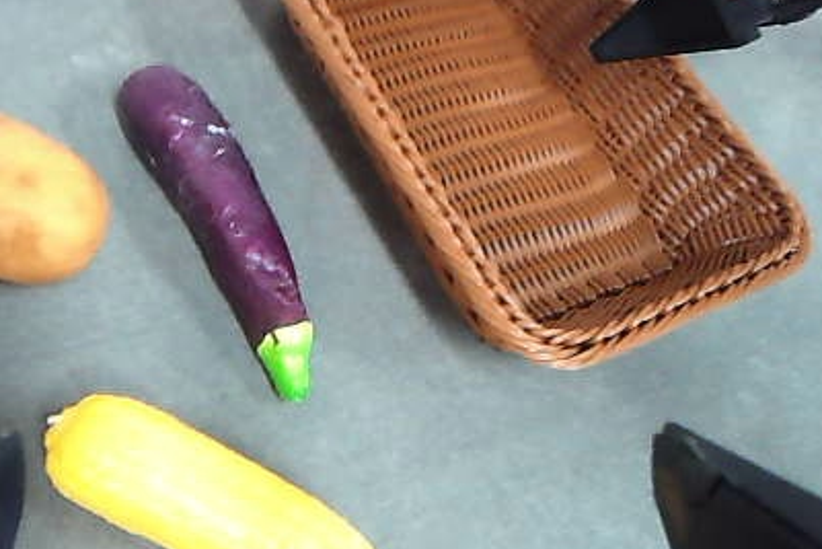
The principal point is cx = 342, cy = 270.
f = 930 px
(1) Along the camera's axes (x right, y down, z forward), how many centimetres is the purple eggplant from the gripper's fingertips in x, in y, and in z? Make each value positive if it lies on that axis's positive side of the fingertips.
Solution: (-7.4, -9.1, 27.9)
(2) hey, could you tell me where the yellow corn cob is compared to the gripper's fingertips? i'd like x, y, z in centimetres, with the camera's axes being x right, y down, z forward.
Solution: (-7.4, 4.0, 19.0)
